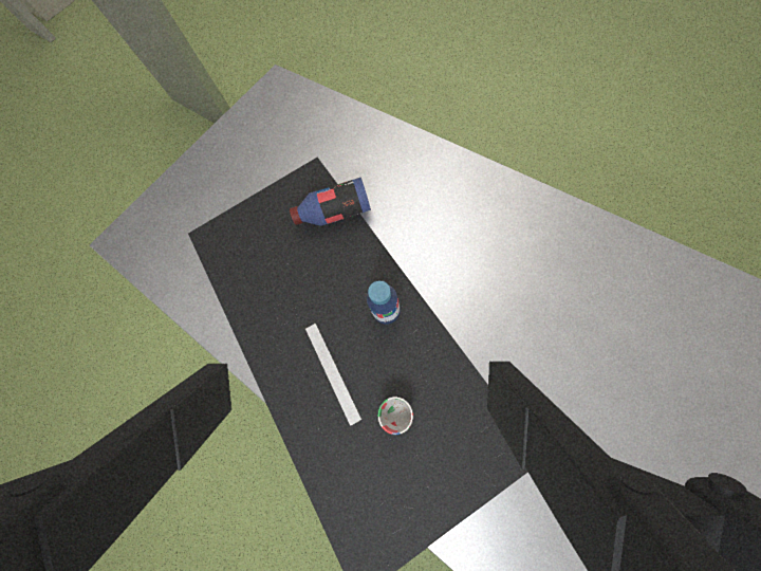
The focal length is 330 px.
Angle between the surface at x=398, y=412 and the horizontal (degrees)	0
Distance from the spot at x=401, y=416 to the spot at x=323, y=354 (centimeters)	14.8
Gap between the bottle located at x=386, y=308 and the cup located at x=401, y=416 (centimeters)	11.2
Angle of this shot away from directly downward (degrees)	22
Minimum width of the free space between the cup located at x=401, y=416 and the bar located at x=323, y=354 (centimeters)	3.5
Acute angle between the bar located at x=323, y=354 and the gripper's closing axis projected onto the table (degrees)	62
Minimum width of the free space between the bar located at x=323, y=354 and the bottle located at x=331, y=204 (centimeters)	17.3
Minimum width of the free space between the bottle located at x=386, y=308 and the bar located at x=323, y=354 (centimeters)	8.9
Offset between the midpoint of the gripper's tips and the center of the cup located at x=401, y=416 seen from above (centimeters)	2.1
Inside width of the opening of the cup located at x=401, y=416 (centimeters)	4.2
